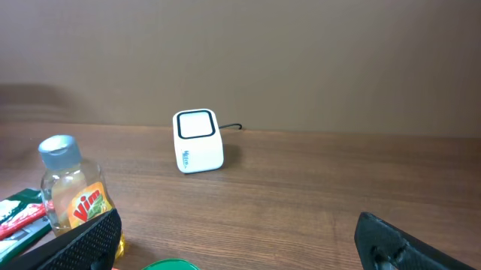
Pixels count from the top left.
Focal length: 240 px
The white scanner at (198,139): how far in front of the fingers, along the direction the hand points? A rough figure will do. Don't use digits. three hundred forty-nine millimetres
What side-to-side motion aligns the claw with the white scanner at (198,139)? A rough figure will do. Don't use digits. left: seventy-nine millimetres
